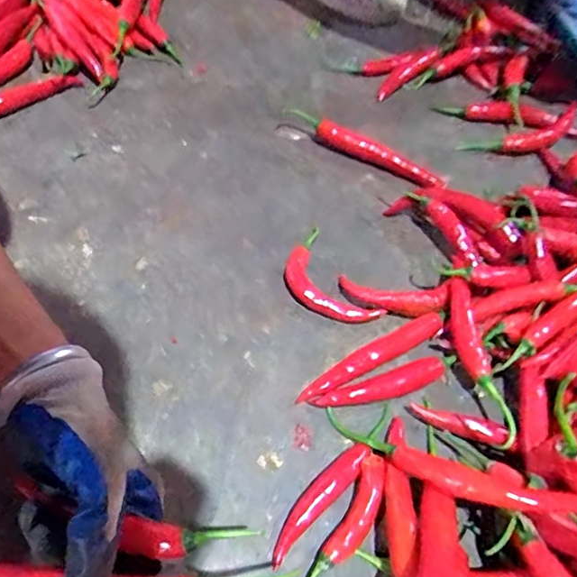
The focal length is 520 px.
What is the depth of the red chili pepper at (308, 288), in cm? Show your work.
Opposite edges: (307, 235), (377, 319)
Physical span ≈ 9.4 cm
Span in the image = sqrt((377 - 307)^2 + (319 - 235)^2) = 109 px
Depth = focal length * physical span / span in the image = 520 * 9.4 / 109 = 44.8 cm
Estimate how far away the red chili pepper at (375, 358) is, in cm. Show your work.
Opposite edges: (297, 398), (442, 321)
Physical span ≈ 13.0 cm
Span in the image = sqrt((442 - 297)^2 + (398 - 321)^2) = 164 px
Depth = focal length * physical span / span in the image = 520 * 13.0 / 164 = 41.2 cm
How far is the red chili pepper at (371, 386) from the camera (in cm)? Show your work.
Opposite edges: (322, 407), (446, 362)
Physical span ≈ 10.1 cm
Span in the image = sqrt((446 - 322)^2 + (407 - 362)^2) = 132 px
Depth = focal length * physical span / span in the image = 520 * 10.1 / 132 = 39.8 cm
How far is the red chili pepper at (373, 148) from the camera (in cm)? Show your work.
Opposite edges: (288, 112), (444, 181)
Physical span ≈ 17.4 cm
Span in the image = sqrt((444 - 288)^2 + (181 - 112)^2) = 171 px
Depth = focal length * physical span / span in the image = 520 * 17.4 / 171 = 52.9 cm
